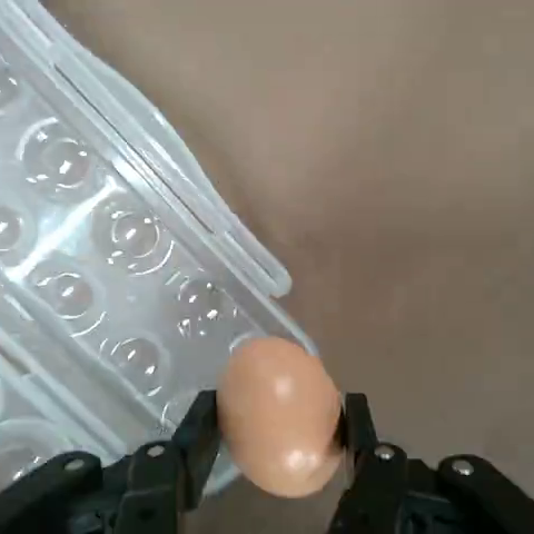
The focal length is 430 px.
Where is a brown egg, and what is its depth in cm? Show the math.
Position in the image: (278, 397)
Edges: (279, 338), (279, 495)
Apparent size = 495 - 338 = 157 px
Actual size ≈ 5.1 cm
Distance = focal length * actual size / apparent size = 430 * 5.1 / 157 = 14.0 cm
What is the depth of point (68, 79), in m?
0.197
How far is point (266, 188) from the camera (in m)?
0.227
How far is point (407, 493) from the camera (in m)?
0.092
